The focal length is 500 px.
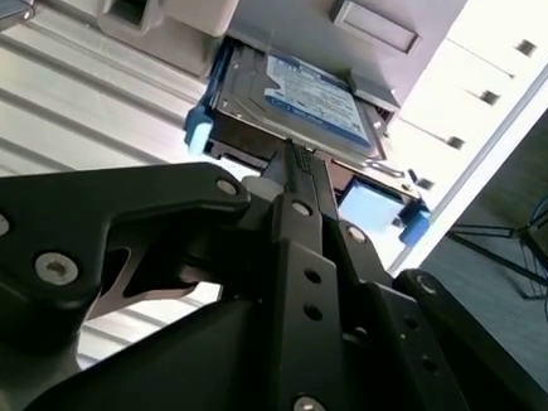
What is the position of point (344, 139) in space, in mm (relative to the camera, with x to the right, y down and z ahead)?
(34, -32, 242)

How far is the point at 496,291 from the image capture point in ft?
4.865

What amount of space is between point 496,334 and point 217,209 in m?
1.664

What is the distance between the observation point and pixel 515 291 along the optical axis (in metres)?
1.480

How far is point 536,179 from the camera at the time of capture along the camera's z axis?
1313 mm

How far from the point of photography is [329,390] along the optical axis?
0.070m

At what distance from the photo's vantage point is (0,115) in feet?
1.214

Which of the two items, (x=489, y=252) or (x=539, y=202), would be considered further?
(x=539, y=202)

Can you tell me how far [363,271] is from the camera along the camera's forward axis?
0.111 meters

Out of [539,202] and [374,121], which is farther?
[539,202]

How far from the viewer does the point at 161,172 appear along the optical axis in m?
0.107

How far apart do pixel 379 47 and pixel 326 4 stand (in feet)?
0.146

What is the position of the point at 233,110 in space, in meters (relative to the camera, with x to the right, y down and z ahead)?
(-0.017, -0.040, 0.210)

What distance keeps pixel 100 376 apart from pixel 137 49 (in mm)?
321

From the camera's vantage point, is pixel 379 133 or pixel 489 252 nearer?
pixel 379 133

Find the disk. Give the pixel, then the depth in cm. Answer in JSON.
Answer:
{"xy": [300, 102], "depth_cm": 25.8}

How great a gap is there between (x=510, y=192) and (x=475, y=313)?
1.342ft

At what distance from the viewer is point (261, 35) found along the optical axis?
1.072 ft
